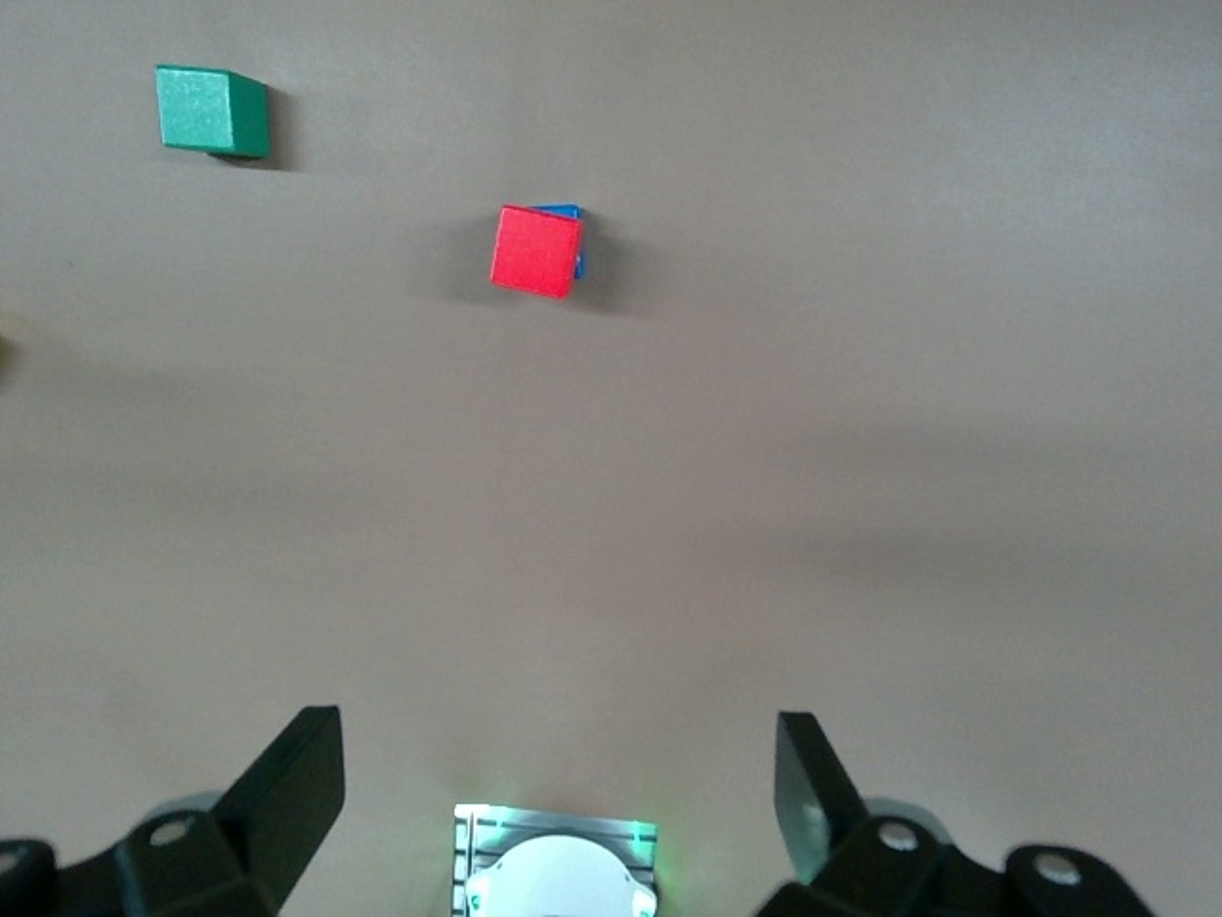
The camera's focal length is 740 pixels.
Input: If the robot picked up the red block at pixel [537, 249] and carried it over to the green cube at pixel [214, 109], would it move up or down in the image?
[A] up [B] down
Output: A
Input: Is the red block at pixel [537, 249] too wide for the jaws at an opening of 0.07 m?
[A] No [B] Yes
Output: A
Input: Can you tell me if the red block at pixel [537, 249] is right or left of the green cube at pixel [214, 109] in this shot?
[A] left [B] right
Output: B
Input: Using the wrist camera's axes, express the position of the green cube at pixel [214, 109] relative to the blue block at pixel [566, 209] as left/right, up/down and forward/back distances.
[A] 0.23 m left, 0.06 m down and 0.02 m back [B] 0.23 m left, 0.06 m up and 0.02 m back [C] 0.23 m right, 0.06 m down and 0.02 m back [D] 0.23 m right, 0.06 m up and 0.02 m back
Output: B
